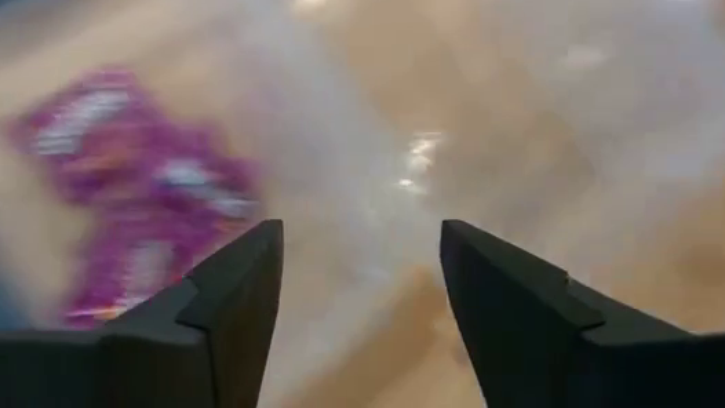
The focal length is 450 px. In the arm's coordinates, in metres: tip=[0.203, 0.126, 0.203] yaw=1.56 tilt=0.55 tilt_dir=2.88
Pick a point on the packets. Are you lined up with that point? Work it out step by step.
Packets: pixel (133, 210)
Going straight down, the gripper lands at: (298, 245)
Error right in the image ≈ -0.111 m
Error up in the image ≈ 0.023 m
Image right, in the arm's axes = (cos(yaw), sin(yaw)) = (cos(1.56), sin(1.56)) = (0.011, 1.000)
Image up, in the arm's axes = (-sin(yaw), cos(yaw)) = (-1.000, 0.011)
Move = error right × image right + error up × image up = -0.111 × (0.011, 1.000) + 0.023 × (-1.000, 0.011) = (-0.024, -0.111) m
Target = tip + move = (0.203, 0.126) + (-0.024, -0.111) = (0.179, 0.015) m
Length of the move = √((-0.024)² + (-0.111)²) = 0.114 m
Lined up (within 0.02 m)? 0.114 ≥ 0.02, so no
